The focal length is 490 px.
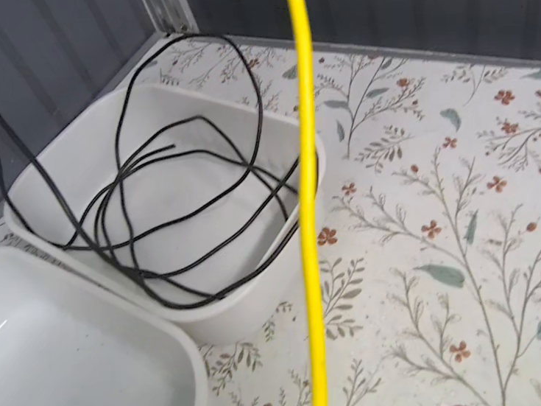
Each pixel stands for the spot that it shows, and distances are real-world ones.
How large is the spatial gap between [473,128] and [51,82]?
0.455 meters

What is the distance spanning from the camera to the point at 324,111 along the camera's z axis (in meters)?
0.470

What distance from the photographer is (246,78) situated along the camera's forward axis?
0.533 meters

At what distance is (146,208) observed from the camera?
0.453 m

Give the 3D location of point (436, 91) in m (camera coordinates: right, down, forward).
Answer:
(0.155, -0.098, 0.443)

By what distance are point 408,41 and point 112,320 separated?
0.411m

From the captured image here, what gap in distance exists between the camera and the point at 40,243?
369 mm

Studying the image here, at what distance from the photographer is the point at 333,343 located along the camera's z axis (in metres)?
0.332

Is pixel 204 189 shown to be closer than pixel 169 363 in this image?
No

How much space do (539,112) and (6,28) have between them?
51.6cm

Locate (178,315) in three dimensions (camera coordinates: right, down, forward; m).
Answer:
(-0.052, 0.060, 0.301)

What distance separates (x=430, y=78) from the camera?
1.486 ft

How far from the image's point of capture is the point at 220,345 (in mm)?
355

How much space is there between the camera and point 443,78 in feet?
1.470

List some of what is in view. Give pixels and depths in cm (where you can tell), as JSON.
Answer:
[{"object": "black cord", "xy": [129, 189]}, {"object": "white tub", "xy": [251, 311], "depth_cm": 32.5}, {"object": "yellow wire", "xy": [305, 74]}]

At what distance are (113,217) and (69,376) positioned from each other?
0.131 m

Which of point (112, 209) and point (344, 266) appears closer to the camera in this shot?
point (344, 266)

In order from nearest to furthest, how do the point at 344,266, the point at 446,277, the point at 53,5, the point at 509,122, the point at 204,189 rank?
the point at 446,277
the point at 344,266
the point at 509,122
the point at 204,189
the point at 53,5
